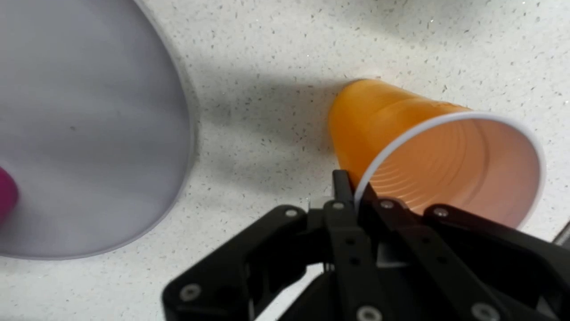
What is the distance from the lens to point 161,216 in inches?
10.56

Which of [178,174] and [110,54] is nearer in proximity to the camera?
[110,54]

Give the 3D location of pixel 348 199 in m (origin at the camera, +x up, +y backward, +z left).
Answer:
(-0.017, -0.132, -0.025)

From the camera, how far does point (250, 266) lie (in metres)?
0.099

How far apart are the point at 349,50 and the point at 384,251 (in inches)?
6.20

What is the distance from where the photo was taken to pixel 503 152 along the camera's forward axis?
0.160 meters

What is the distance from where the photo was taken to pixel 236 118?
24.9cm

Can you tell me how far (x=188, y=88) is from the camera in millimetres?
235

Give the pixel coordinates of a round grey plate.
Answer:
(89, 133)

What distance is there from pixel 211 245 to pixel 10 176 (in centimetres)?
17.0

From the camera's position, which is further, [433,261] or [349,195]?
[349,195]

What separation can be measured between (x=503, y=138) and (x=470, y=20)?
11.1 centimetres

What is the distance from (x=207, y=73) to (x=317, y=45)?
8.0cm

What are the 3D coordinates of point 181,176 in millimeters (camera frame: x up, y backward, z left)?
(-16, -256, 84)

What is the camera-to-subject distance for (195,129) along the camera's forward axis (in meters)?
0.251

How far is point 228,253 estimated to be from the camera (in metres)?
0.098

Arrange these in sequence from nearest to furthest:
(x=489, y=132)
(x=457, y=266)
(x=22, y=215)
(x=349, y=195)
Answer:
(x=457, y=266) < (x=349, y=195) < (x=489, y=132) < (x=22, y=215)

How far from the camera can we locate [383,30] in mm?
224
